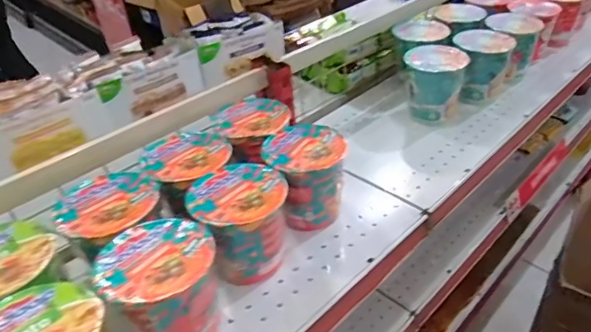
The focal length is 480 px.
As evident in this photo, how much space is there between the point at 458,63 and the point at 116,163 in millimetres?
539

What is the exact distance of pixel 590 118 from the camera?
122.4 cm

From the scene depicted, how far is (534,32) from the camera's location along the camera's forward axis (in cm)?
88.2

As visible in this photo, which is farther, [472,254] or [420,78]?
[472,254]

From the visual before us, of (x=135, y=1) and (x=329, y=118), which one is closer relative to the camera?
(x=329, y=118)

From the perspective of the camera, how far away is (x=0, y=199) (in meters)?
0.653

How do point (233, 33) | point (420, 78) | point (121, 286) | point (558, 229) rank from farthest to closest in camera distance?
point (558, 229) → point (233, 33) → point (420, 78) → point (121, 286)

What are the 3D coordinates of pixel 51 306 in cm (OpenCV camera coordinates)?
(-20.7, 12.1, 43.4)

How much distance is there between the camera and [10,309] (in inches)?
16.98

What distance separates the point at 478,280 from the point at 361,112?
528 mm

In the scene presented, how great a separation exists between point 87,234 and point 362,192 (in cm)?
36.0

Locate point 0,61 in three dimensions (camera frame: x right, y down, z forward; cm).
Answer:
(-139.4, -49.8, 246.8)

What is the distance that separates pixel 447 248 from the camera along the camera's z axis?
2.878 feet

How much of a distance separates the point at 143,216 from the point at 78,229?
6.2cm

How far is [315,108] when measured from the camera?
2.794 ft

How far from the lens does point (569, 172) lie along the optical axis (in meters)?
1.392

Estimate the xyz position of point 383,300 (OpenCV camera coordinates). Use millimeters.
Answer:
(153, 234, 805)

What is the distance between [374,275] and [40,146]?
49.9cm

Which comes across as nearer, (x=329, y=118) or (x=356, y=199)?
(x=356, y=199)

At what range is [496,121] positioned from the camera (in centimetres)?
80.9

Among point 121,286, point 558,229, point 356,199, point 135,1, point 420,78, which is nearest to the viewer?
point 121,286

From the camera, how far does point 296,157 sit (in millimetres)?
590

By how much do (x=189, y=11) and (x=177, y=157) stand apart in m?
1.759
